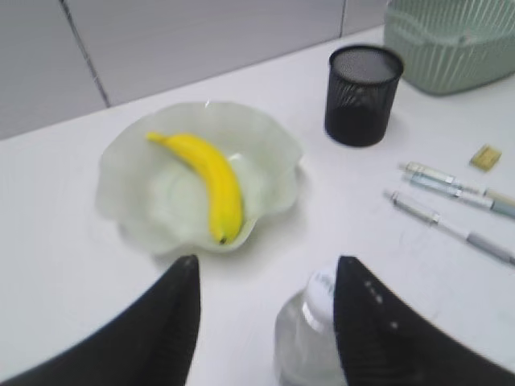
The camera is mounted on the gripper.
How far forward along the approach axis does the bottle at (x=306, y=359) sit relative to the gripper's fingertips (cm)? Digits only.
6.8
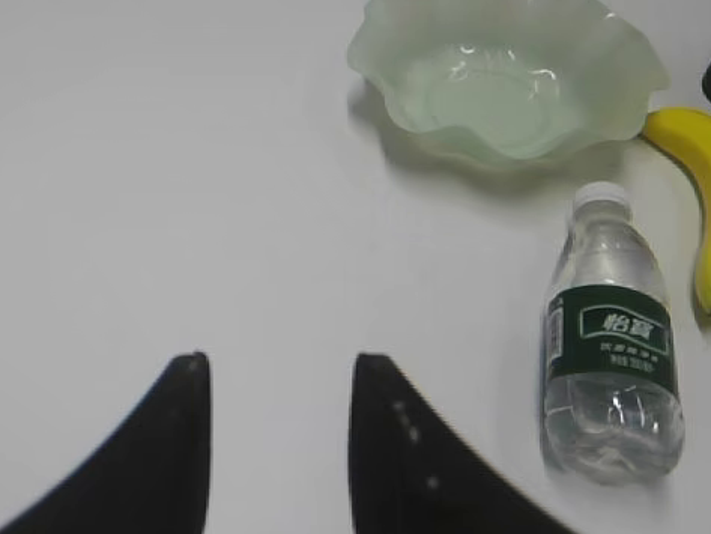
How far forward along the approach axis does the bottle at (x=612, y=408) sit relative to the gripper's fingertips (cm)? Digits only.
18.5
